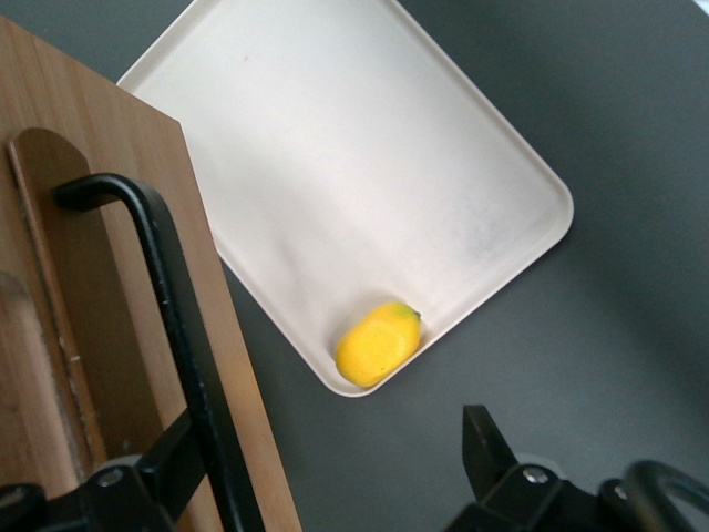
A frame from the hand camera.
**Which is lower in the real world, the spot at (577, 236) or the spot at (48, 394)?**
The spot at (577, 236)

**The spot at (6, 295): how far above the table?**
About 11.2 inches

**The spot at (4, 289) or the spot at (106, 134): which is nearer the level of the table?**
The spot at (106, 134)

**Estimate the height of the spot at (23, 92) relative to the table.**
About 10.2 inches

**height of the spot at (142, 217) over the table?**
About 10.6 inches

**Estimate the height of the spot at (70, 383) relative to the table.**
About 10.9 inches

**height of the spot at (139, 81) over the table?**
About 0.0 inches

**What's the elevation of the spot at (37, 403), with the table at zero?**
About 11.3 inches

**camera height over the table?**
About 15.2 inches

